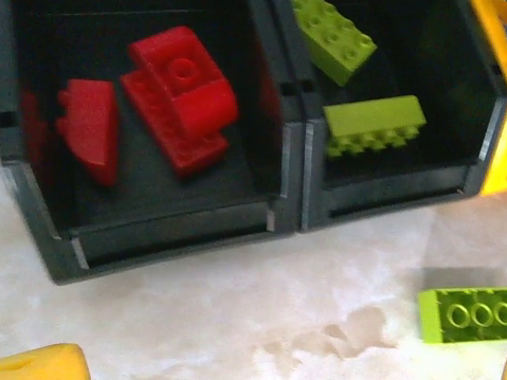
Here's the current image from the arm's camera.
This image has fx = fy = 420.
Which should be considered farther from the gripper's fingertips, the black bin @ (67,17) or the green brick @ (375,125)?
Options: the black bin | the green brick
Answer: the black bin
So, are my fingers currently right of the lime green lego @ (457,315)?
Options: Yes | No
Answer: No
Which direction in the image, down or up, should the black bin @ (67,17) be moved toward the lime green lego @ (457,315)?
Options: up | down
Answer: down
